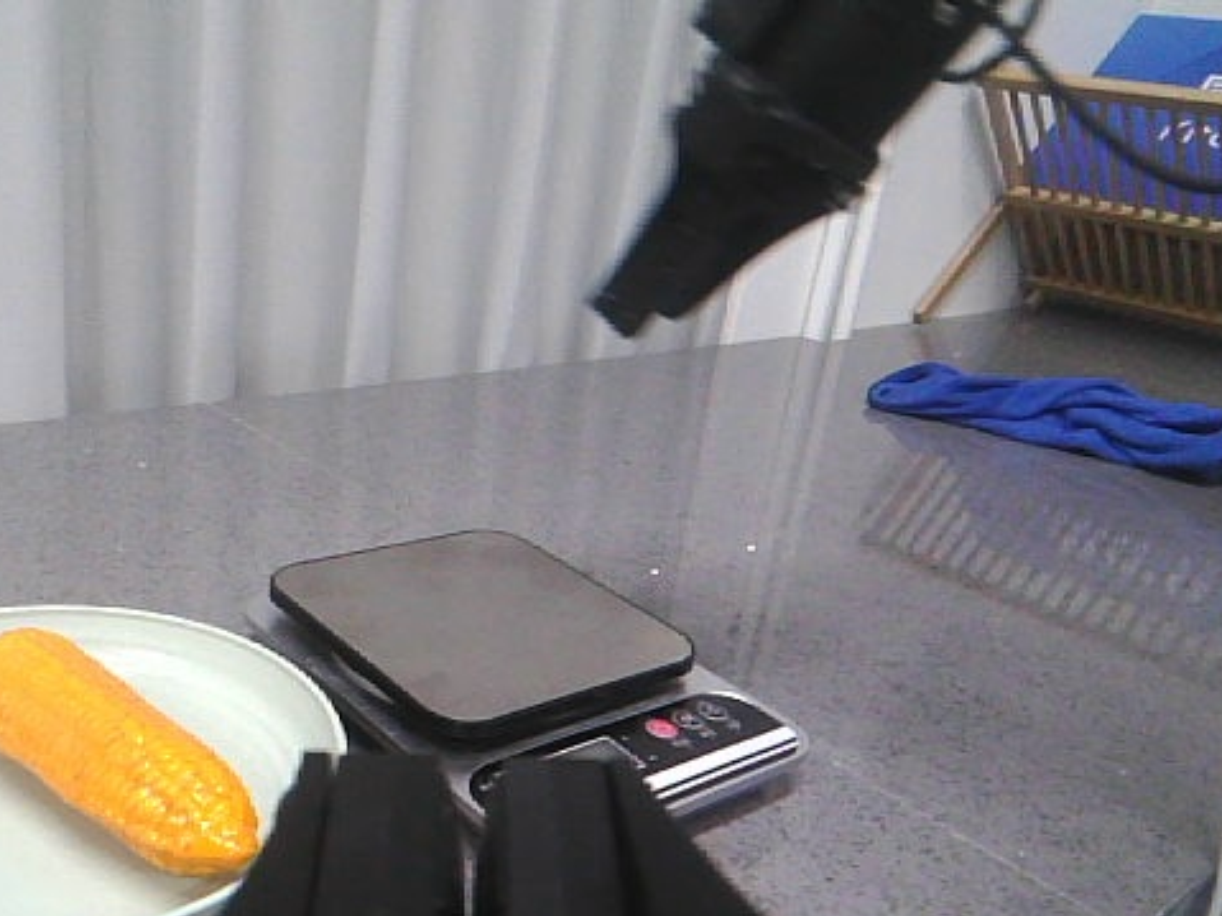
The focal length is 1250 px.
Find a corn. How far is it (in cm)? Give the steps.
Position in the image: (44, 702)
Edge pixels: (73, 805), (151, 704)
Span in pixels = √((151 − 73)² + (805 − 704)²) = 128 px
True span ≈ 3.8 cm
Distance from the camera = focal length × true span / span in pixels = 1250 × 3.8 / 128 = 37.1 cm
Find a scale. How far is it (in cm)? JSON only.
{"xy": [463, 649], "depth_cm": 47.8}
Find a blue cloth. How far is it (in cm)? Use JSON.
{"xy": [1103, 419], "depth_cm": 93.8}
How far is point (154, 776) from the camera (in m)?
0.375
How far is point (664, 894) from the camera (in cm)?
8.9
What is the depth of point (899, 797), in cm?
47.0
